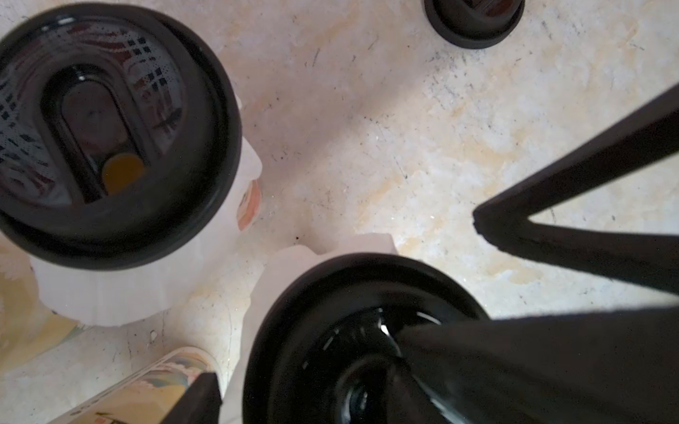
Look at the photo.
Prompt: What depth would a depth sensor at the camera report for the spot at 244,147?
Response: Looks like 11.7 cm.

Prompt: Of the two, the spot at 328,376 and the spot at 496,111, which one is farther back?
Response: The spot at 496,111 is further.

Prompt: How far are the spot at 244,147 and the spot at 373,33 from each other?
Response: I get 24.2 cm.

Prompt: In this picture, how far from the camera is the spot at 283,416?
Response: 9.4 cm or so.

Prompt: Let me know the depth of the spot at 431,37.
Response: 31.4 cm.

